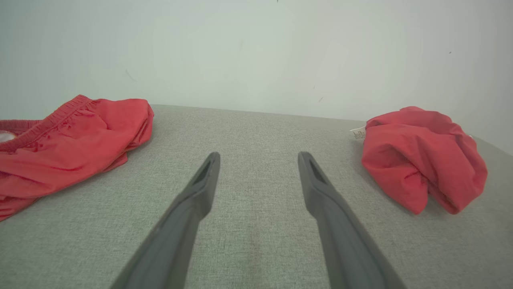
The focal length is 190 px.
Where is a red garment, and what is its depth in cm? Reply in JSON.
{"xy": [423, 161], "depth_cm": 22.2}
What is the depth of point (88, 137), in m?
0.237
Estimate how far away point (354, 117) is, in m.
0.663
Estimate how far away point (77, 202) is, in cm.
19.7
